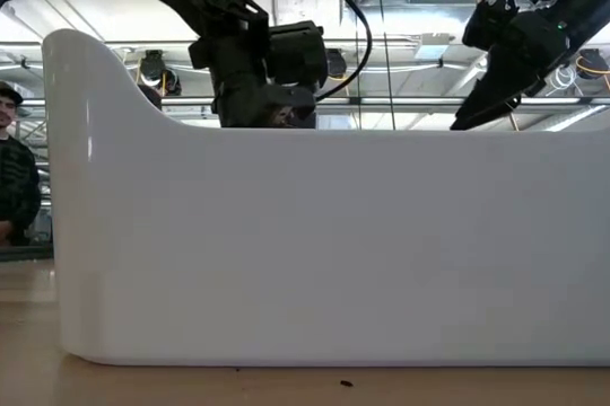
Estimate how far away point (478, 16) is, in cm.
41.8
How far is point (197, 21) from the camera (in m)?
0.434
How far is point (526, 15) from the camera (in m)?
0.340
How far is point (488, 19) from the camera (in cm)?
41.1
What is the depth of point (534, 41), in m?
0.336
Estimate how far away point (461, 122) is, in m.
0.461
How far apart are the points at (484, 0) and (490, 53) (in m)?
0.072
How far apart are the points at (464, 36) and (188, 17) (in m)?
0.336
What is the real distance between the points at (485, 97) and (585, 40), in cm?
11.5
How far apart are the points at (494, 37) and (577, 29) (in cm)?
7.8
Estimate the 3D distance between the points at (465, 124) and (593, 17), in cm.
15.7
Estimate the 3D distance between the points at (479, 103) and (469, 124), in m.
0.062
